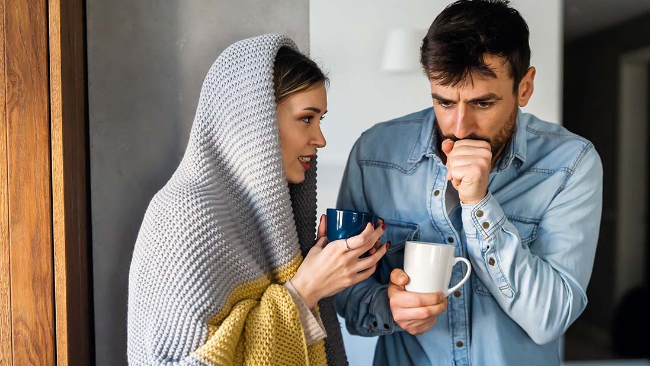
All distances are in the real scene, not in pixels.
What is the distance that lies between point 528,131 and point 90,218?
40.8 inches

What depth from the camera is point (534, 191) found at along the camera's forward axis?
1.17 m

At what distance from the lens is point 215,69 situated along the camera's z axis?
106cm

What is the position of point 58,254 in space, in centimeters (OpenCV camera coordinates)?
(-54, 14, 112)

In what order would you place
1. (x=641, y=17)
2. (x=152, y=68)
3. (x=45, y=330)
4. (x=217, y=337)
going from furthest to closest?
(x=641, y=17) > (x=152, y=68) > (x=45, y=330) > (x=217, y=337)

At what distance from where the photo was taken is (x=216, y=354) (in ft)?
2.99

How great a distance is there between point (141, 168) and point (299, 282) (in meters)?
0.54

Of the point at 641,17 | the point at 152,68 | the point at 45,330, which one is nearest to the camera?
the point at 45,330

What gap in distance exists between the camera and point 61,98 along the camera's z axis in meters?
1.10

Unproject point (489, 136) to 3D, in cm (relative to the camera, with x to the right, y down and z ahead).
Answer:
(34, -10, 113)

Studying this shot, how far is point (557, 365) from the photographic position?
1221 mm

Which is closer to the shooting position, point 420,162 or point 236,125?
point 236,125

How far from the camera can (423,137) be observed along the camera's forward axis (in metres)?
1.24

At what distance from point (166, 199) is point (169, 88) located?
0.46 metres

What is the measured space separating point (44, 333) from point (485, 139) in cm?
98

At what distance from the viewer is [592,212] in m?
1.13

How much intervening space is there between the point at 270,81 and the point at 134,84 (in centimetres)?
47

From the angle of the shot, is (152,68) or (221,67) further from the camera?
(152,68)

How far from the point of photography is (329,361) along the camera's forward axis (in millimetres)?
1170

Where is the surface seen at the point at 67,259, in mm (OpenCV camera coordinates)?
(-529, 157, 1137)

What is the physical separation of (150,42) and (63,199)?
43 centimetres

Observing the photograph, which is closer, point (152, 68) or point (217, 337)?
point (217, 337)

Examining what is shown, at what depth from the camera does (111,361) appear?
1316mm
